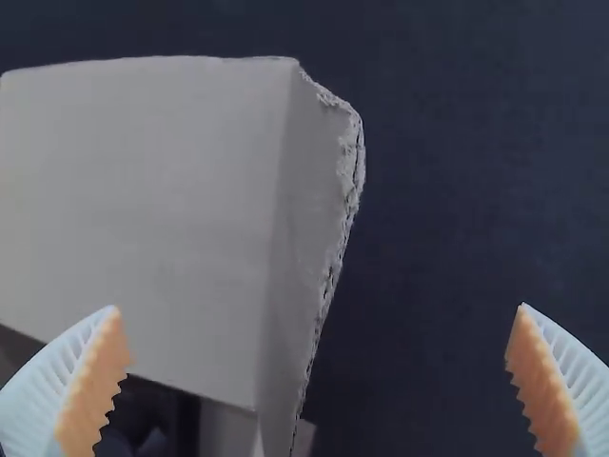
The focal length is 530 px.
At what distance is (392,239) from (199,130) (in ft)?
0.52

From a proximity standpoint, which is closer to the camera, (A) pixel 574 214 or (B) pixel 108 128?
(B) pixel 108 128

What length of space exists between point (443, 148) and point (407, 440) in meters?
0.18

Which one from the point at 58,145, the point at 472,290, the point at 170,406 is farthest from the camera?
the point at 472,290

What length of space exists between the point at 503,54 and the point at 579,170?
0.11 metres

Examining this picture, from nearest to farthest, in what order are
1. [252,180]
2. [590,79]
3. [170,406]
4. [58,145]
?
[252,180], [58,145], [170,406], [590,79]

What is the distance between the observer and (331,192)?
0.345ft

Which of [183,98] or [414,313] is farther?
[414,313]

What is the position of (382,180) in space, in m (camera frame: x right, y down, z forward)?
(0.044, -0.037, 0.327)

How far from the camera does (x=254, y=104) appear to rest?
0.18 metres

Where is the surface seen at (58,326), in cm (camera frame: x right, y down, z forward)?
(-11.7, 4.0, 21.3)

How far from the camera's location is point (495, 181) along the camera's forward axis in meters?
0.31

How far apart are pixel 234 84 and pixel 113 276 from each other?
92mm

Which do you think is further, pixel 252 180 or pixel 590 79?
pixel 590 79

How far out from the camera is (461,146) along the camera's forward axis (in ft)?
1.07

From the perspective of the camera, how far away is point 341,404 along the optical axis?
0.898ft

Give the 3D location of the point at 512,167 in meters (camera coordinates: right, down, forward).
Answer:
(0.129, -0.047, 0.314)

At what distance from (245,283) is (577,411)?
0.412 ft

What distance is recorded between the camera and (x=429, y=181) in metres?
0.32

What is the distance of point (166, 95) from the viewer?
189 millimetres

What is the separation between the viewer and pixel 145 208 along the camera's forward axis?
0.641ft

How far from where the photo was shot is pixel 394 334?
0.28m

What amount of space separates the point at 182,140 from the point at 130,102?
0.102 feet
